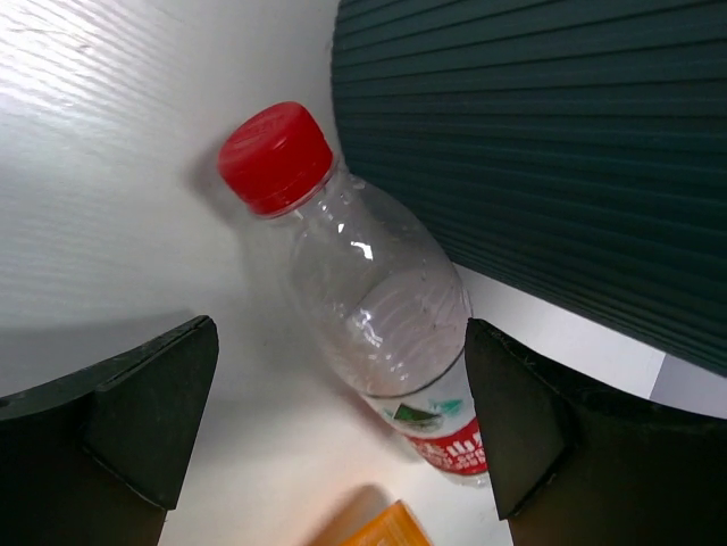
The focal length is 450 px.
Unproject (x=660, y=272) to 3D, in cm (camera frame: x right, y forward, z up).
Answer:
(6.9, 9.9, 0.1)

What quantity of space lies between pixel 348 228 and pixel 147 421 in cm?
7.9

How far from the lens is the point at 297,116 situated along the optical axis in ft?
0.40

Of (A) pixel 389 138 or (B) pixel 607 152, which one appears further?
(A) pixel 389 138

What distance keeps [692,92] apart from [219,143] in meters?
0.13

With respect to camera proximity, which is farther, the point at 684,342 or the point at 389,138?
the point at 389,138

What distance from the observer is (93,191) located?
0.13m

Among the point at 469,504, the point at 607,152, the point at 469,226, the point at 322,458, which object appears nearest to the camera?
the point at 607,152

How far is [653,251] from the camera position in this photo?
0.10 m

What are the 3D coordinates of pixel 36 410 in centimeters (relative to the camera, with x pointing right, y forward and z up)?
(-5.1, 7.1, -2.1)

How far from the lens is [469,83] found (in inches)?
4.64

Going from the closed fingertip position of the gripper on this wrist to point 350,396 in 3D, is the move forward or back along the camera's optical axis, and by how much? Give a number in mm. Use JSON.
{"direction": "forward", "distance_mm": 77}

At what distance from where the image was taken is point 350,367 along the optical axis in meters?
0.16

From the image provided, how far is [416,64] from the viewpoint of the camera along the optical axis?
131 mm

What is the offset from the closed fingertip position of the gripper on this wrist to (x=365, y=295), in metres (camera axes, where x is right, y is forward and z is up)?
(0.009, 0.002, 0.011)

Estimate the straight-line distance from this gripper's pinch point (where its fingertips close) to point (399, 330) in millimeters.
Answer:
23

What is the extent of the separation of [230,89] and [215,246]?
5.4cm

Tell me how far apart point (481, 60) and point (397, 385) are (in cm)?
10.9

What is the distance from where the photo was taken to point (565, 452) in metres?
0.08

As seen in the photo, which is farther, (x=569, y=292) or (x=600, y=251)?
(x=569, y=292)

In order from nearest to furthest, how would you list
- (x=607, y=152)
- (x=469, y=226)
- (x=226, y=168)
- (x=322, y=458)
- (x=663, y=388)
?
1. (x=607, y=152)
2. (x=226, y=168)
3. (x=469, y=226)
4. (x=322, y=458)
5. (x=663, y=388)

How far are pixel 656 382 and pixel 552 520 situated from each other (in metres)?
0.68

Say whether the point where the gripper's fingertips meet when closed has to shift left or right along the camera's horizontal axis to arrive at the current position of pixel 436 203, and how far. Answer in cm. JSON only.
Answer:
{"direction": "right", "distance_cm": 3.3}

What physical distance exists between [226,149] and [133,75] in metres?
0.04

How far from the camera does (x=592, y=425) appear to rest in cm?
6.8

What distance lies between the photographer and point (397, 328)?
15.7 cm

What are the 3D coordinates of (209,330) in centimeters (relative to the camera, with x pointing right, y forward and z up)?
(-4.7, 14.3, -1.7)
